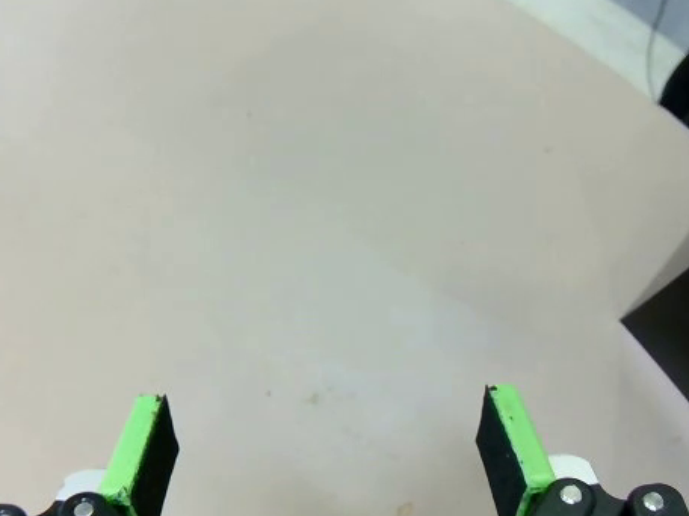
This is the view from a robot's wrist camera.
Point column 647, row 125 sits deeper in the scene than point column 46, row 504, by 1.8 inches.
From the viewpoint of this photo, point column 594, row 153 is 12.9 inches away.
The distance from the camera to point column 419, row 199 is 12.9 inches.
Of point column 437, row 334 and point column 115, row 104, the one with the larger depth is point column 115, row 104.
